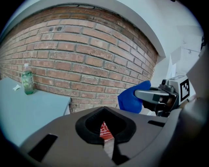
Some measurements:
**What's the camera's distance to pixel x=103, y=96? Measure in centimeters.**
39.5cm

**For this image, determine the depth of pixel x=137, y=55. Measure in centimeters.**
36.0cm

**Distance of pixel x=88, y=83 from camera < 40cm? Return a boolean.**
true

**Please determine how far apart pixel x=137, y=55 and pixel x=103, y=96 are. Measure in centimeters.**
46.3cm

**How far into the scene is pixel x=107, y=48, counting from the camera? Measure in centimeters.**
27.8cm

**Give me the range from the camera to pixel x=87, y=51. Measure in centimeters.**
25.3cm

